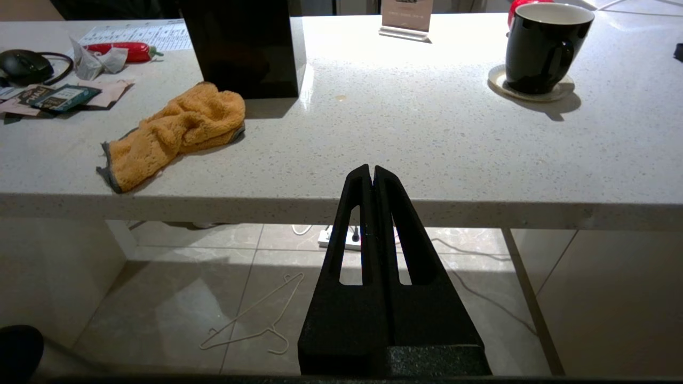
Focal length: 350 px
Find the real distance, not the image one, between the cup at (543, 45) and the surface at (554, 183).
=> 195mm
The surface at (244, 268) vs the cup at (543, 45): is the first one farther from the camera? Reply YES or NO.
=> YES
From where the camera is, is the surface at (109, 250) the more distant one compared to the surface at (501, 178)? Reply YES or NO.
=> YES
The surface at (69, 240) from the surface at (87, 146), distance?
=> 881mm
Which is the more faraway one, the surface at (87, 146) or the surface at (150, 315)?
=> the surface at (150, 315)
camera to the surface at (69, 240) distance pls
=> 1046mm
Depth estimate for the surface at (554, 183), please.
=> 338mm
